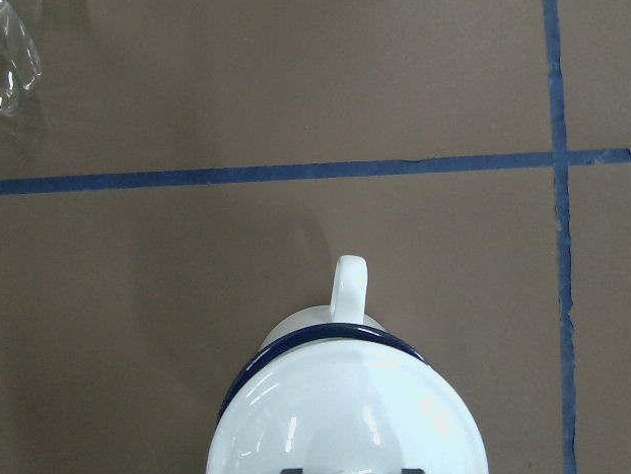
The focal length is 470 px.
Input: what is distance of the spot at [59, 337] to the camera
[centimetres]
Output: Somewhere near 30.2 centimetres.
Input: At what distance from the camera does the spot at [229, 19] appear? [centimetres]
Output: Roughly 30.2 centimetres from the viewpoint.
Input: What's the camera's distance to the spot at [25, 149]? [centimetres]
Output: Estimated at 30.1 centimetres.
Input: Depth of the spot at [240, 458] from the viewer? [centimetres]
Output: Approximately 16.7 centimetres.
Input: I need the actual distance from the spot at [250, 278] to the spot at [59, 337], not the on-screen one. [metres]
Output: Around 0.127 metres.
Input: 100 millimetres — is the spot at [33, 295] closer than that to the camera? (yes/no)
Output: no
